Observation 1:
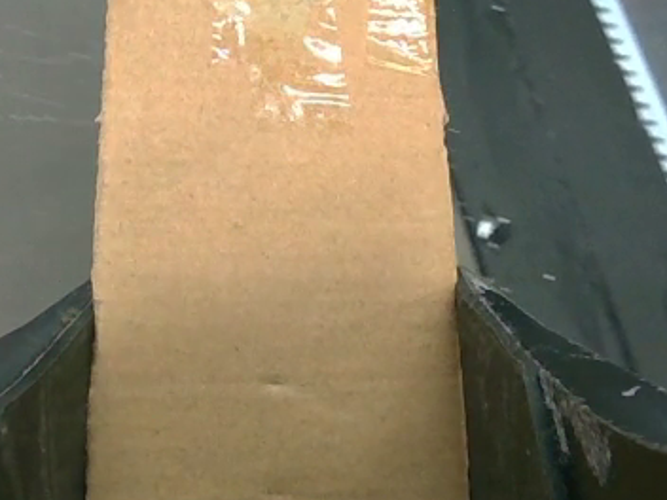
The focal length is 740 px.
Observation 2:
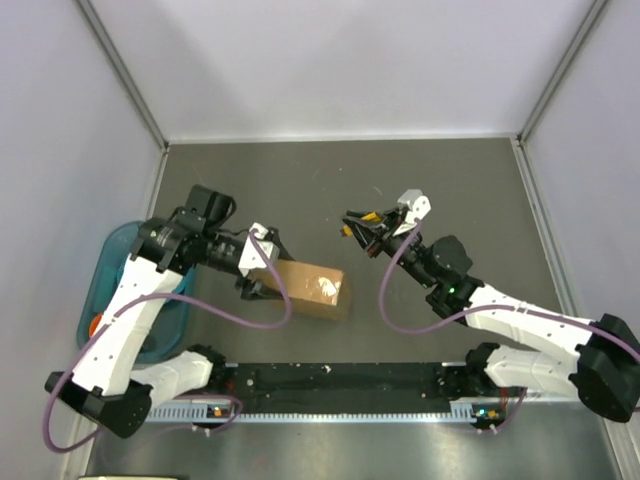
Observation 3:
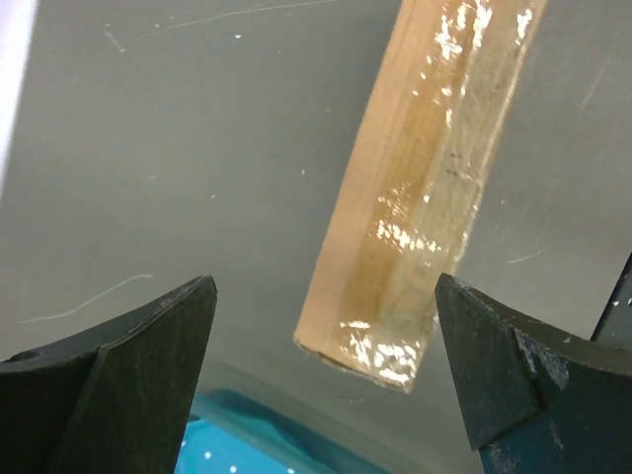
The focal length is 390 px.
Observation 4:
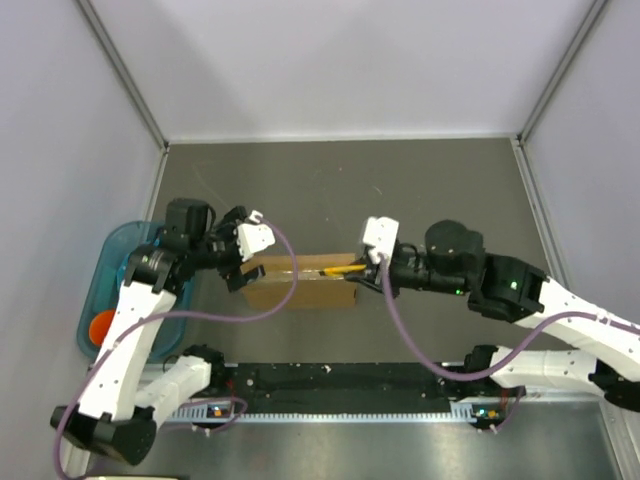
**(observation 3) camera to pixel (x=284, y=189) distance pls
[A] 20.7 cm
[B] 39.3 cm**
B

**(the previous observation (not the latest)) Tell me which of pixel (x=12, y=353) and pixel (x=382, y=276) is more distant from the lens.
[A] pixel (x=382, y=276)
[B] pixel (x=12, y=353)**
B

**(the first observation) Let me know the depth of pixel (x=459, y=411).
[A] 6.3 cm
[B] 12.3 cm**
B

